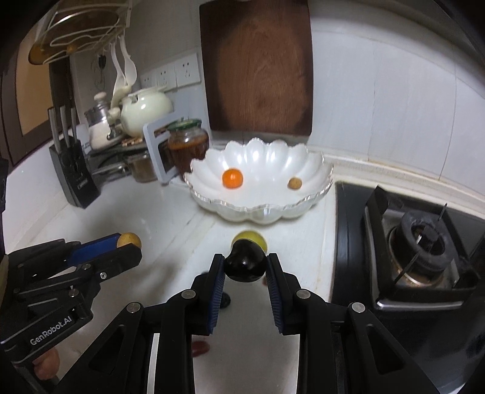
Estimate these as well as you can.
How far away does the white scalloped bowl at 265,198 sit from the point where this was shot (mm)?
358mm or so.
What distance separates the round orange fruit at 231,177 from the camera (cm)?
Its depth is about 37.8cm.
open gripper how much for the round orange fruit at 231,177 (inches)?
1.7in or so.
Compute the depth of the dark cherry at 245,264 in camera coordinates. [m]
About 0.110m.
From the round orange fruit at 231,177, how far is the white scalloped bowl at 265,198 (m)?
It's about 0.083m.
